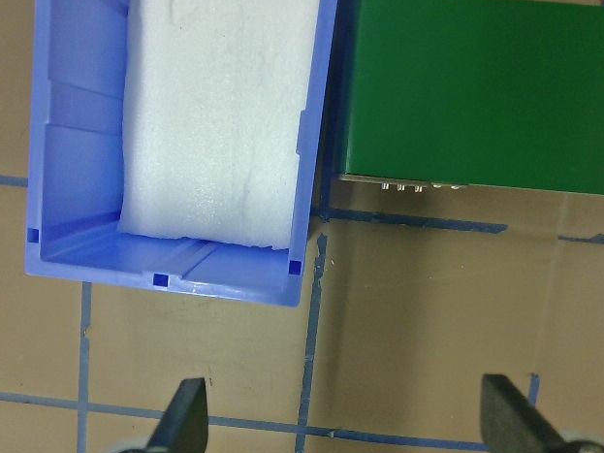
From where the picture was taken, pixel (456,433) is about 48.3 centimetres away.
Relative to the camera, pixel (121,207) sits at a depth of 43.0 centimetres.
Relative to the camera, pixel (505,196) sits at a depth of 44.4 centimetres.
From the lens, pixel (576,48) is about 35.5 centimetres away.
